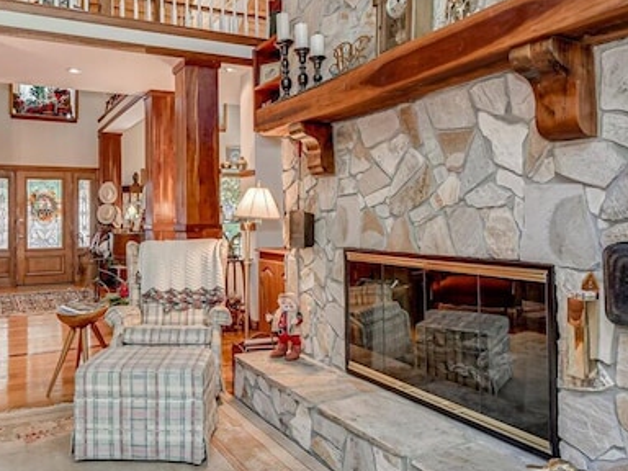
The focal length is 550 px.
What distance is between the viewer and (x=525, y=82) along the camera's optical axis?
217cm

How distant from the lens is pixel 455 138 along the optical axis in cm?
248

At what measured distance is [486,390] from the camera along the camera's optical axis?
2.45 metres

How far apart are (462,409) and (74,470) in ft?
5.85

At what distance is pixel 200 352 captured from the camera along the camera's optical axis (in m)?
2.99

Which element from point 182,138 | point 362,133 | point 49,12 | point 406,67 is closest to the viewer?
point 406,67

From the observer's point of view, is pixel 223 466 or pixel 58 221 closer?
pixel 223 466

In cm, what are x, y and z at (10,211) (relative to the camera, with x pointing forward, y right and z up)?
(889, -525, 40)

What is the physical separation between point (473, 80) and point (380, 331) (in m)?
1.35

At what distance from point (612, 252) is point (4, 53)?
5.18 metres

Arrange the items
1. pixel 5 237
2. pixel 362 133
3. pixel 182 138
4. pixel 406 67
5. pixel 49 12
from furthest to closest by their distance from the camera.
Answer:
1. pixel 5 237
2. pixel 182 138
3. pixel 49 12
4. pixel 362 133
5. pixel 406 67

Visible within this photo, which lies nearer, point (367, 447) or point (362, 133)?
point (367, 447)

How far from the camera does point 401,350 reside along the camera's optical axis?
2.87m

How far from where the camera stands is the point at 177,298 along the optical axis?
11.7 feet

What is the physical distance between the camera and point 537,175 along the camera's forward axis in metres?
2.16

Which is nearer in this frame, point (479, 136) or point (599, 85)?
point (599, 85)

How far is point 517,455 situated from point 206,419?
4.55 ft

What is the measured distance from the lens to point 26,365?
4181 mm

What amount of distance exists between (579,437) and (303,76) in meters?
2.17

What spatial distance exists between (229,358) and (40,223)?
6370 mm

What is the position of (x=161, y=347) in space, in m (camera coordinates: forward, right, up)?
(3.13, -0.89, -0.65)

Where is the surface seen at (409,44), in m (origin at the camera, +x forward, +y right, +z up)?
(2.26, 0.38, 0.77)

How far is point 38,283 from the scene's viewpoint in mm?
9154
